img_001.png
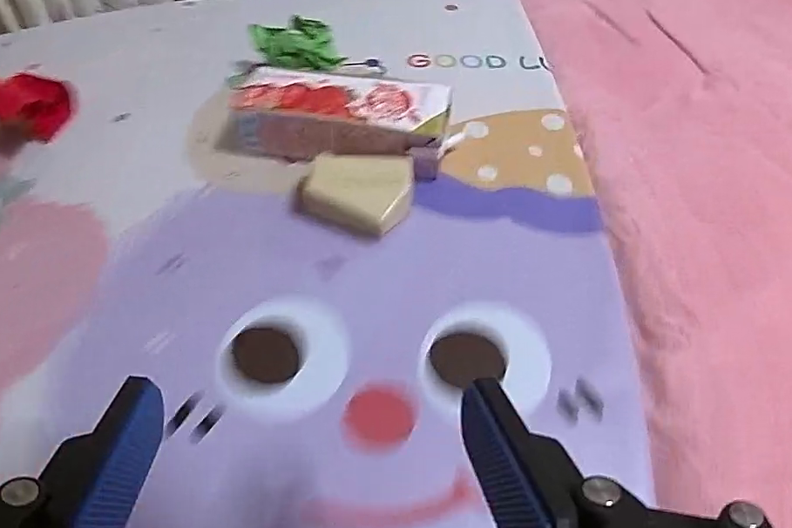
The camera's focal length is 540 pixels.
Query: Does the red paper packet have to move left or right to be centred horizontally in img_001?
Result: Right
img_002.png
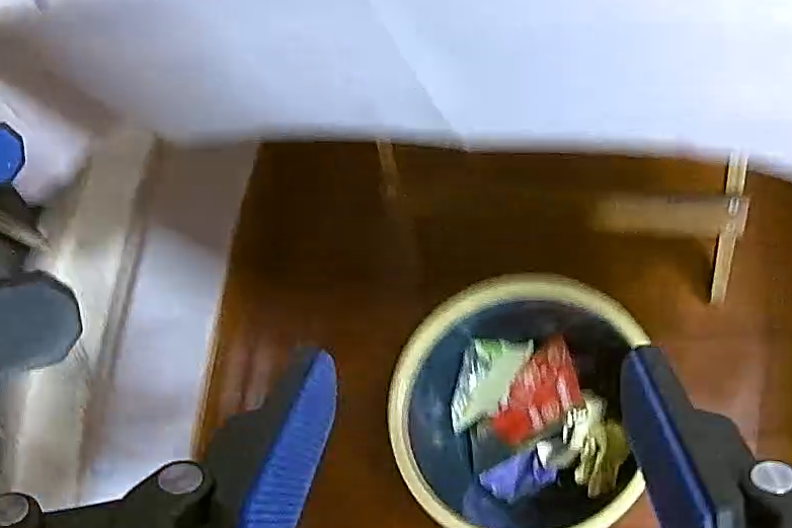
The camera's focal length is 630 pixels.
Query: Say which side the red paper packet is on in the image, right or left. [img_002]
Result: Right
